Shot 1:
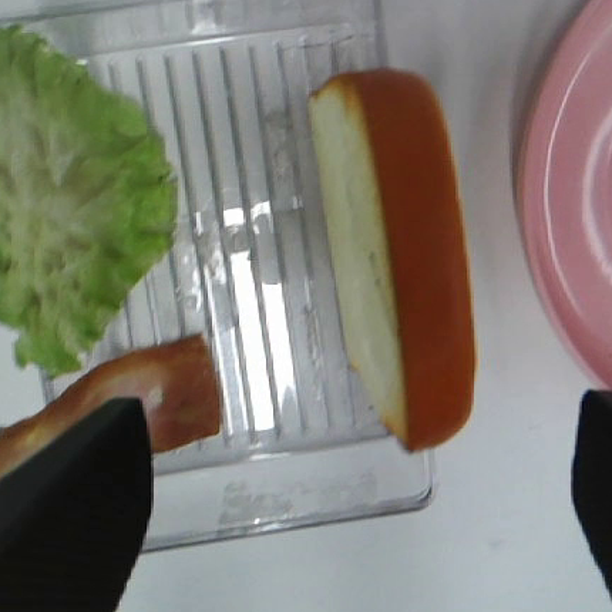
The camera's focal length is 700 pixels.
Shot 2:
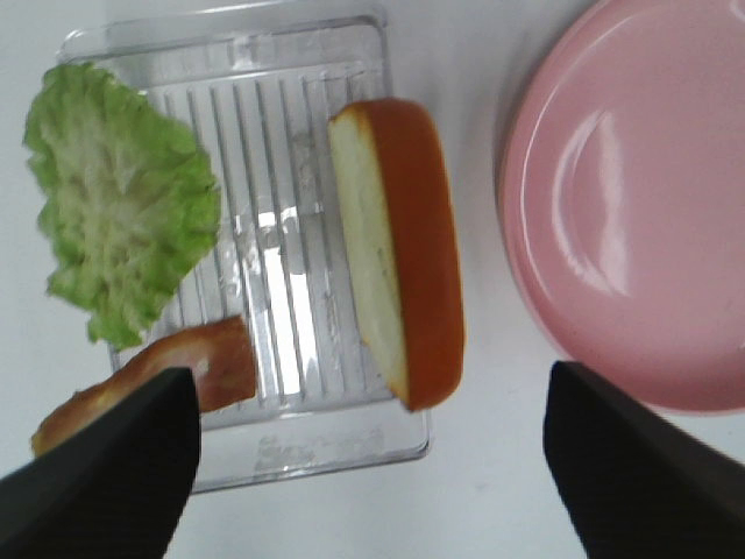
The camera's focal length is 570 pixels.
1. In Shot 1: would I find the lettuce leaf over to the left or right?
left
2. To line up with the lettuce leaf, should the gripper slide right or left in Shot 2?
left
